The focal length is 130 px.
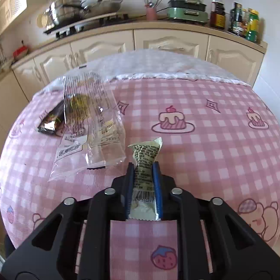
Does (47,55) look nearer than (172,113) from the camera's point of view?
No

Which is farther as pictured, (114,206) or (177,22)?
(177,22)

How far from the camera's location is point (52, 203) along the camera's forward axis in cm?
11.1

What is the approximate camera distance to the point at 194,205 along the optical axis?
6.5 cm

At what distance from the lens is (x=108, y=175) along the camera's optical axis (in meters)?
0.132

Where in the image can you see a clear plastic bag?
(90, 129)

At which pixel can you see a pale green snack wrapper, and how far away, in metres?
[145,164], 0.124 metres

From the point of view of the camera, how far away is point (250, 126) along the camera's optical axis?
0.151 metres

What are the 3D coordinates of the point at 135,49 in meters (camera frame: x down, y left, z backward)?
(-0.492, 0.025, -0.606)

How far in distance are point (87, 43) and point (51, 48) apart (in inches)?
11.71

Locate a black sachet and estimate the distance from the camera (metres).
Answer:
(51, 122), 0.179 metres

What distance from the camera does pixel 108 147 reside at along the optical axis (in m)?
0.141

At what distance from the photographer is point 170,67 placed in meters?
0.263

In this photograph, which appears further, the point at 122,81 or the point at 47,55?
the point at 47,55

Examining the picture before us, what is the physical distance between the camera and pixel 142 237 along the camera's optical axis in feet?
0.304

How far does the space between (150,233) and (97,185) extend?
69mm

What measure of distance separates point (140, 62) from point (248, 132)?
0.286 meters

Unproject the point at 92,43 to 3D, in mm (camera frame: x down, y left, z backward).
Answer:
(-551, 283, -582)

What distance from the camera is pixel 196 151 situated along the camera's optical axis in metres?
0.139

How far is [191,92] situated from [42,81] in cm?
116.8
